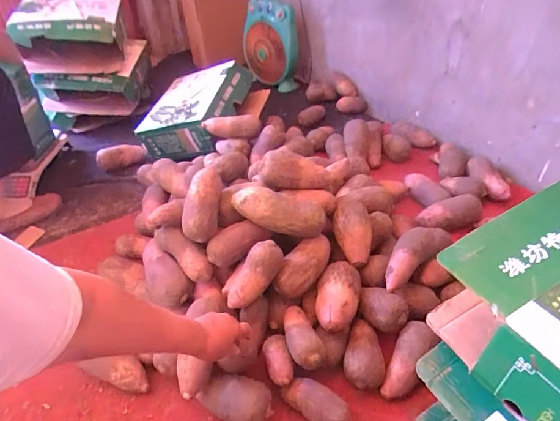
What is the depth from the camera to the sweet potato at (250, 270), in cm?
75.8
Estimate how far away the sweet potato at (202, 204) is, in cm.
80.8
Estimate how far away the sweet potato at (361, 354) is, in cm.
75.1
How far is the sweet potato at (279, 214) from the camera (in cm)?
81.3
